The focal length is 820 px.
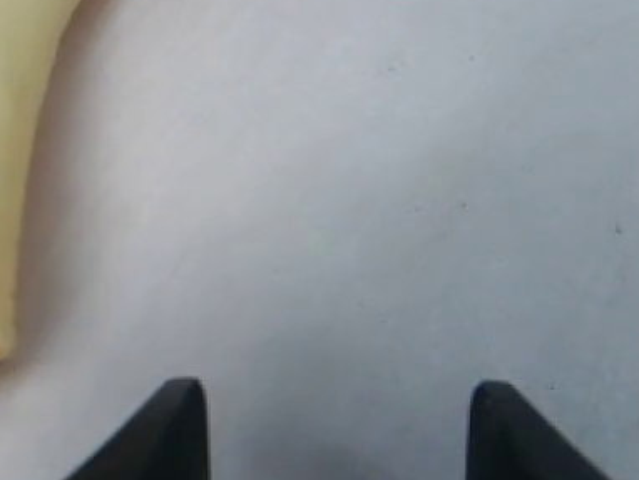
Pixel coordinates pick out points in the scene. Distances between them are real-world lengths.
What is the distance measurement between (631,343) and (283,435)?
2.82 inches

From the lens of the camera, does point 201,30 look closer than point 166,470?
No

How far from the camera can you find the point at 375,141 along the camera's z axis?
0.18 meters

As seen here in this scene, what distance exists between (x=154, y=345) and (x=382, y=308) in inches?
1.76

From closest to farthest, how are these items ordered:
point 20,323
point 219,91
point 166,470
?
1. point 166,470
2. point 20,323
3. point 219,91

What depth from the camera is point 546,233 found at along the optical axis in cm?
17.3

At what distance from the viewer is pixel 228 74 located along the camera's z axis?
0.18 meters

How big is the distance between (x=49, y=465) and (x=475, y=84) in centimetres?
11.8

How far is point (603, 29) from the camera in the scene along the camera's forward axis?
0.19 metres

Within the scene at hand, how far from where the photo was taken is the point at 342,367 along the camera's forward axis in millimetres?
160

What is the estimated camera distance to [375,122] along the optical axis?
0.589 feet

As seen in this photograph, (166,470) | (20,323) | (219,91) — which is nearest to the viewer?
(166,470)

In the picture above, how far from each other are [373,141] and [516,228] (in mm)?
35

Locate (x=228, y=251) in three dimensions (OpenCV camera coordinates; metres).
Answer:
(-0.018, 0.002, 0.166)

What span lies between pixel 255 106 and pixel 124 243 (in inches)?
1.62

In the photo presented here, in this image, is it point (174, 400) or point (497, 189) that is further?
point (497, 189)

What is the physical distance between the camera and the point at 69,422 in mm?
153

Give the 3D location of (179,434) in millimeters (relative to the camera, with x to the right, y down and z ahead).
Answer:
(-17, 23, 100)

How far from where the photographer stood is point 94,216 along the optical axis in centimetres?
16.7

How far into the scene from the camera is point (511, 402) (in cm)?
10.8

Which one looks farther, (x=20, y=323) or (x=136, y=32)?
(x=136, y=32)

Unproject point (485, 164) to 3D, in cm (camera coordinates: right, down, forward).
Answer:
(3.6, -1.6, 17.8)

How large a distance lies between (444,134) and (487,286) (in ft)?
0.12
